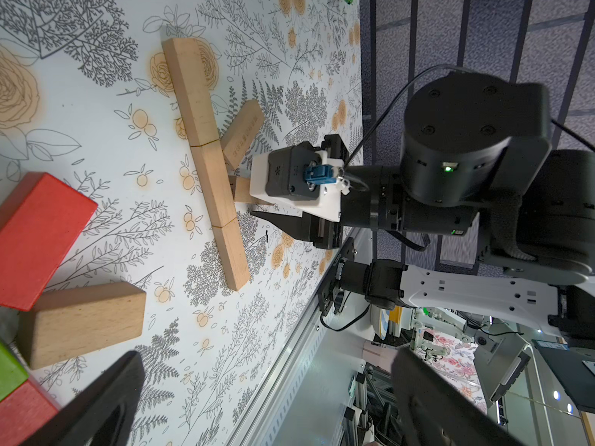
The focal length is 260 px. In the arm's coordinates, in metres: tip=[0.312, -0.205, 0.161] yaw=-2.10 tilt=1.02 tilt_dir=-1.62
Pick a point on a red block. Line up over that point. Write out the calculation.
Red block: pixel (2, 270)
Spot straight below the gripper: (113, 295)
Gap right in the picture ≈ -0.049 m
Gap up in the picture ≈ 0.026 m
Picture right, in the arm's axes = (cos(yaw), sin(yaw)) = (cos(-2.10), sin(-2.10)) = (-0.505, -0.863)
Picture up, in the arm's axes = (-sin(yaw), cos(yaw)) = (0.863, -0.505)
Move = gap right × picture right + gap up × picture up = -0.049 × (-0.505, -0.863) + 0.026 × (0.863, -0.505) = (0.047, 0.029) m
Target = tip + move = (0.312, -0.205) + (0.047, 0.029) = (0.359, -0.176) m
Length of the move = √(0.047² + 0.029²) = 0.055 m
Lined up to begin with (within 0.02 m)? 0.055 ≥ 0.02, so no
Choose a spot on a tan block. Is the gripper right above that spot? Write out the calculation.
Tan block: pixel (81, 319)
Spot straight below the gripper: (113, 295)
Gap right in the picture ≈ -0.019 m
Gap up in the picture ≈ -0.008 m
Picture right, in the arm's axes = (cos(yaw), sin(yaw)) = (cos(-2.10), sin(-2.10)) = (-0.505, -0.863)
Picture up, in the arm's axes = (-sin(yaw), cos(yaw)) = (0.863, -0.505)
Move = gap right × picture right + gap up × picture up = -0.019 × (-0.505, -0.863) + (-0.008) × (0.863, -0.505) = (0.003, 0.020) m
Target = tip + move = (0.312, -0.205) + (0.003, 0.020) = (0.315, -0.185) m
Length of the move = √(0.003² + 0.020²) = 0.02022 m
Lined up (within 0.02 m)? 0.02022 ≥ 0.02, so no
